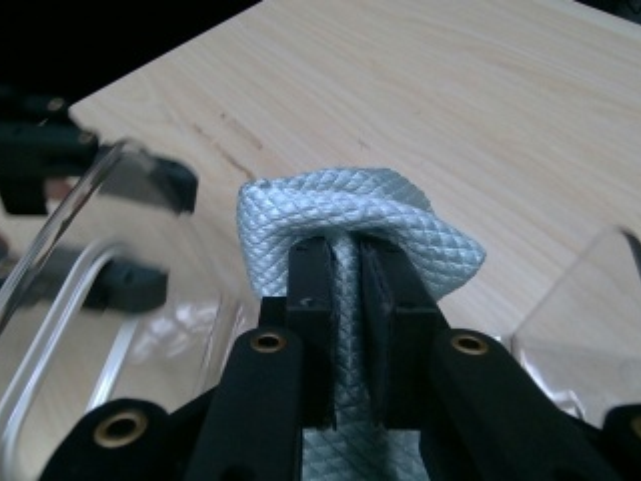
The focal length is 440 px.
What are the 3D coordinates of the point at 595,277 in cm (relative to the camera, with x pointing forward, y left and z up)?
(25.8, -15.9, -2.1)

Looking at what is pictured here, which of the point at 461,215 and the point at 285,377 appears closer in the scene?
the point at 285,377

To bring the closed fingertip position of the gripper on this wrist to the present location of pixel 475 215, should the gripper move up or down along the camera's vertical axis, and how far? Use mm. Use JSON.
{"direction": "up", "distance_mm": 23}

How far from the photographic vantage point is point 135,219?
30.8 cm

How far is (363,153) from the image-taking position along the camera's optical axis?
0.325 m

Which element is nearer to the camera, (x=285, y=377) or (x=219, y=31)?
(x=285, y=377)

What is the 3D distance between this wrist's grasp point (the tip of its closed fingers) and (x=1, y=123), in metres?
0.150

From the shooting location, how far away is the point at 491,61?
0.372 m

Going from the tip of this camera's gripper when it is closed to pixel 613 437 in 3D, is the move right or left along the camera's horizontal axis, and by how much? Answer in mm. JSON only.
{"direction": "right", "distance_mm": 34}

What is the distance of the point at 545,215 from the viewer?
0.931 feet

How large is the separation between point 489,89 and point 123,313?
323 mm

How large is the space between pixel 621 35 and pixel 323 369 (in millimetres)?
440

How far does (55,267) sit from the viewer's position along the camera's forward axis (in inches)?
5.27

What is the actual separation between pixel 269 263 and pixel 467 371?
0.155 feet

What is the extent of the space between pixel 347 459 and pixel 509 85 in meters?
0.347

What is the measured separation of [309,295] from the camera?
0.075 meters

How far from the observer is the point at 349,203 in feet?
0.297

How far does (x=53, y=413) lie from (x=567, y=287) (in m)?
0.301

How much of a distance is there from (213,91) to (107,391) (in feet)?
0.852

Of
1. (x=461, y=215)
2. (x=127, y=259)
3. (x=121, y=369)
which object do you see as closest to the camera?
(x=127, y=259)

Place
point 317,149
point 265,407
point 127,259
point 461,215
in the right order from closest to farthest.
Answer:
point 265,407 → point 127,259 → point 461,215 → point 317,149

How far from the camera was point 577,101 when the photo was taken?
0.337m

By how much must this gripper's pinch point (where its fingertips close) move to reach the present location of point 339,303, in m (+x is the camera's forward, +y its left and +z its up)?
(-0.021, 0.000, -0.007)

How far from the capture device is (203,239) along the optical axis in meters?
0.293

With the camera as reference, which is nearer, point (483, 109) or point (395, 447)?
point (395, 447)

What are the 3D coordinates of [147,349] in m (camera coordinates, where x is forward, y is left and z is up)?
(0.253, 0.103, -0.065)

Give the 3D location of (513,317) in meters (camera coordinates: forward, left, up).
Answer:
(0.249, -0.108, -0.043)
